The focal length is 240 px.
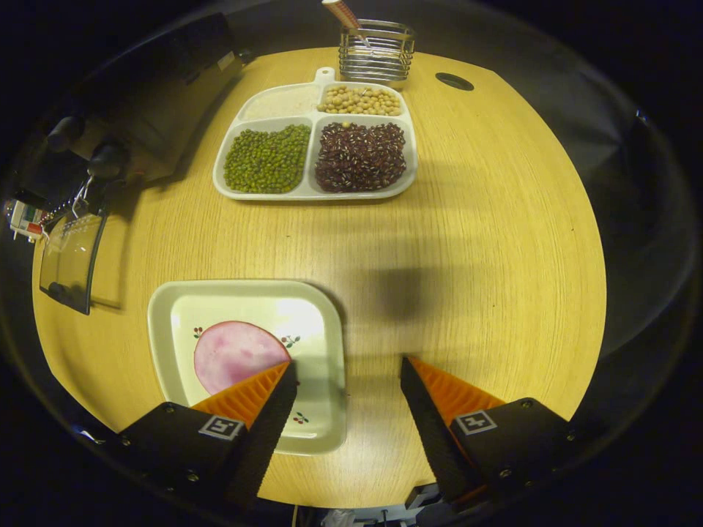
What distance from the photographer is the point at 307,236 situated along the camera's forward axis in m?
0.16

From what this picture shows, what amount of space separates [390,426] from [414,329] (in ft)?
0.29

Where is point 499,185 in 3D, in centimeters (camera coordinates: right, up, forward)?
(12.9, 7.8, 16.5)

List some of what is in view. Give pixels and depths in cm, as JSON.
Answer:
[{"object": "pink slice", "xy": [231, 354], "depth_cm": 13.3}, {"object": "plate", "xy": [321, 410], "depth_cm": 13.3}, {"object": "table", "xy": [458, 241], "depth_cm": 15.6}]

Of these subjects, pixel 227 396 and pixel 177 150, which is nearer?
pixel 227 396

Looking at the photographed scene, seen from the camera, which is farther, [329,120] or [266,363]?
[329,120]

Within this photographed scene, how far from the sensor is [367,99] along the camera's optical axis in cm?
16.3

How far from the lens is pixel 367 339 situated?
145mm

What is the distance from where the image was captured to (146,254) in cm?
15.9

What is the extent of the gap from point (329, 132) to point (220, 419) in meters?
0.21

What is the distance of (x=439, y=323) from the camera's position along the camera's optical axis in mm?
146

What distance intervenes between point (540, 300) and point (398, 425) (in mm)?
161

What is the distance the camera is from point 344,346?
14.4cm

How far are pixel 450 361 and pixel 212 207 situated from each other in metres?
0.23

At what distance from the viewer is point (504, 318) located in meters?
0.15

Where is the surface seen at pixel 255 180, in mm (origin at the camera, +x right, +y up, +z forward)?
(-70, 70, 152)

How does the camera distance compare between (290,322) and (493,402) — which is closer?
(493,402)

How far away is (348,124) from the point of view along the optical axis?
157 millimetres
